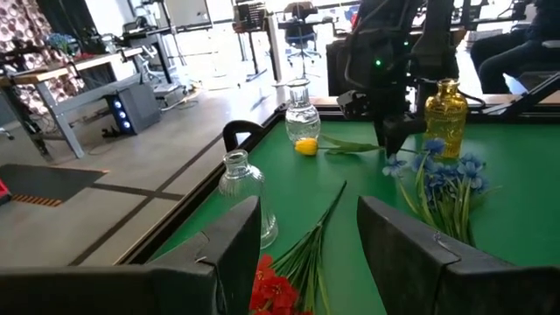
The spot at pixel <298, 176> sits 51 centimeters from the camera.
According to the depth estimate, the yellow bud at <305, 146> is 56 centimeters from the camera.
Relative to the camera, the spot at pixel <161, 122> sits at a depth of 344 centimeters.
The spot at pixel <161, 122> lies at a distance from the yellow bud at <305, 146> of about 329 centimeters.
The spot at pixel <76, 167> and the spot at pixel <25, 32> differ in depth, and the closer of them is the spot at pixel <76, 167>.
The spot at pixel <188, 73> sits 473 centimeters from the camera.
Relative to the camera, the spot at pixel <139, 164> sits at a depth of 257 centimeters.
